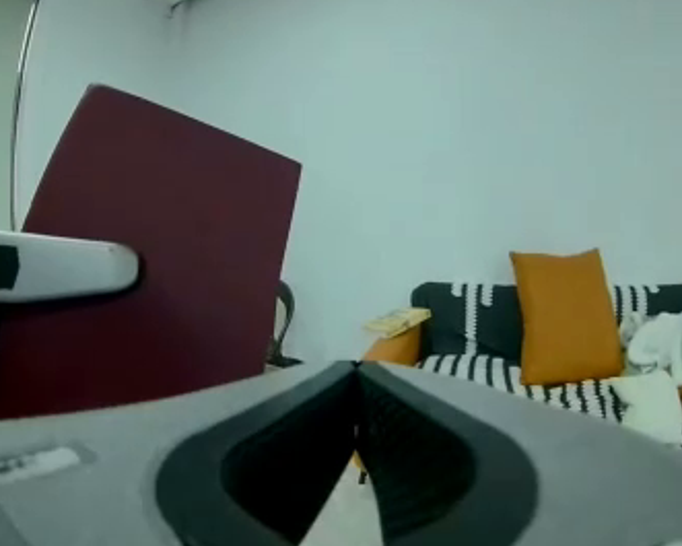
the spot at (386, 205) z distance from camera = 1.44 m
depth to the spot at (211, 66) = 1.76 m
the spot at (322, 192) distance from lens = 1.58 m
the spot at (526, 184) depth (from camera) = 1.13 m
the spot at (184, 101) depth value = 1.94 m
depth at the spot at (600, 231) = 1.04 m
